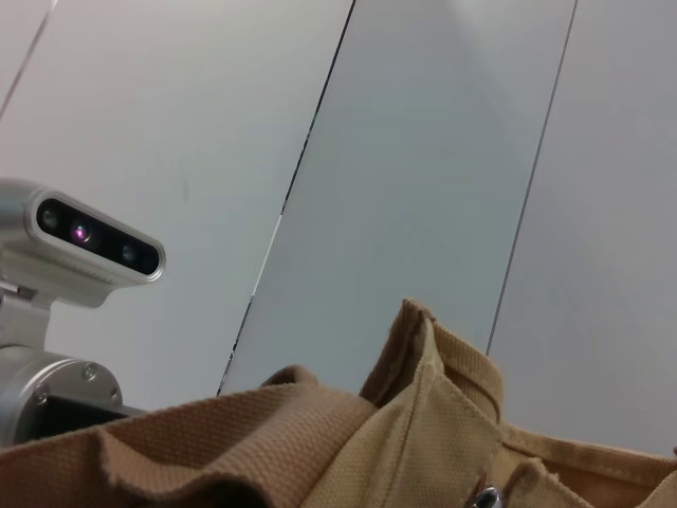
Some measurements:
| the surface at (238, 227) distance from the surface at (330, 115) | 0.218 meters. |
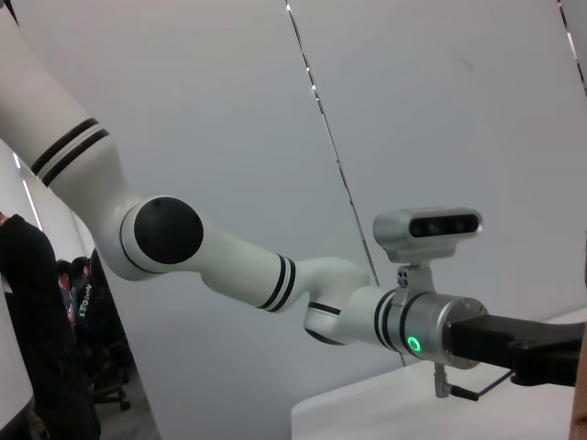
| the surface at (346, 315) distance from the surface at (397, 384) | 0.284 meters. |
